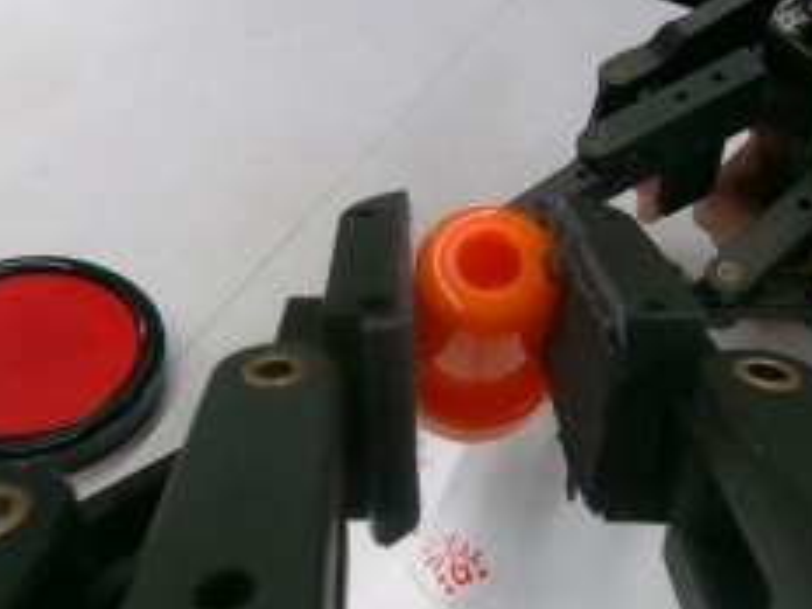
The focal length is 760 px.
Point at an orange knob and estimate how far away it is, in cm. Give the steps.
Location: (484, 288)
Endpoints: (486, 208), (486, 439)
Size in pixels = 439 - 208 = 231 px
Actual size ~ 3.2 cm
Distance = focal length * actual size / size in pixels = 760 * 3.2 / 231 = 10.5 cm
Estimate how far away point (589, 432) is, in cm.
8.7
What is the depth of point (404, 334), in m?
0.080
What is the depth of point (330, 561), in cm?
5.5
